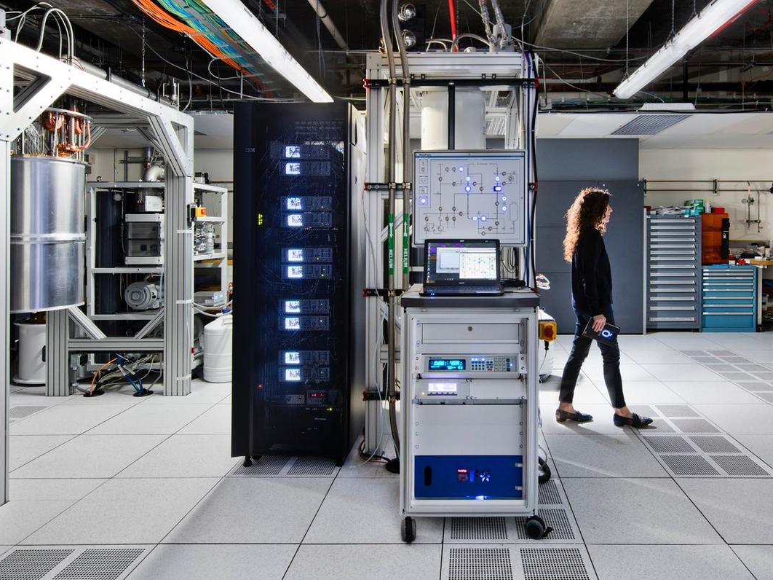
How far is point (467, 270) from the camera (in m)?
2.736
